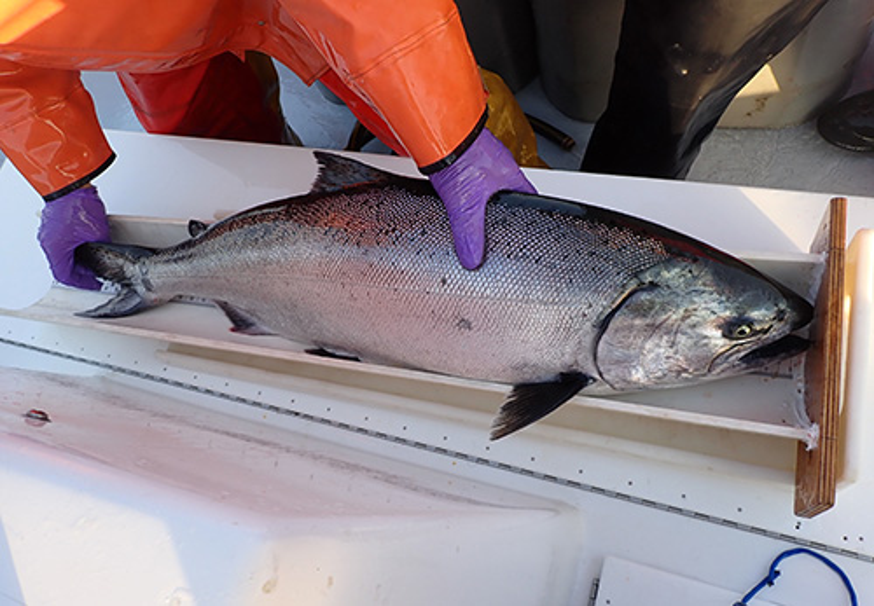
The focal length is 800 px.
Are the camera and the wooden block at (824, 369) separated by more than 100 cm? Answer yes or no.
no
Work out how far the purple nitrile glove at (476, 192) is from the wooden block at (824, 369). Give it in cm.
36.8 cm
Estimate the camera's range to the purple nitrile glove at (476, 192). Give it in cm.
81.2 cm
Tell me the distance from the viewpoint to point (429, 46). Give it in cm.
74.4 cm
